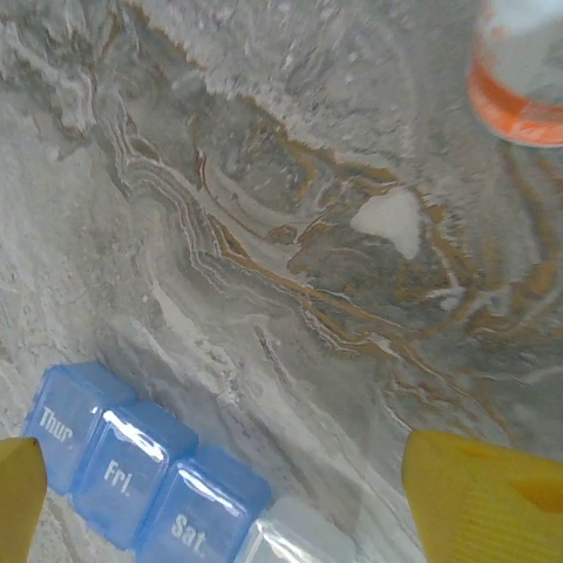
sideways offset of the blue pill box at (140, 439) from fingertips: Left: 2.5 cm.
left or right from the fingertips to the translucent white bottle at (530, 65): Right.
the translucent white bottle at (530, 65) forward separation from the gripper tips along the tool axis: 2.8 cm.
forward gripper travel left to the blue pill box at (140, 439): 3.9 cm.
